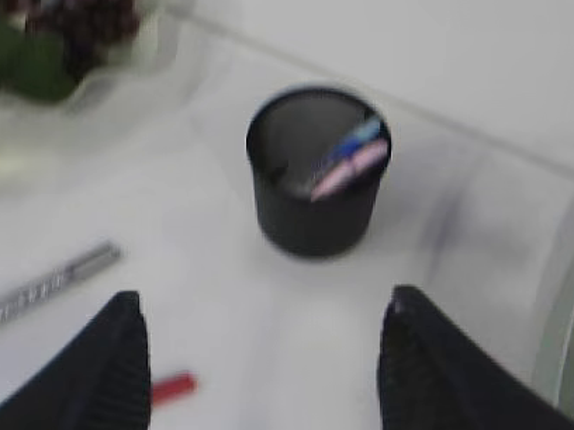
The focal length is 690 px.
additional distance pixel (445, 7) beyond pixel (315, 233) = 5.3 inches.
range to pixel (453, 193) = 19.0 inches.
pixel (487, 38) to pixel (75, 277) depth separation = 3.4 inches.
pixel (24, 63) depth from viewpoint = 17.7 inches.
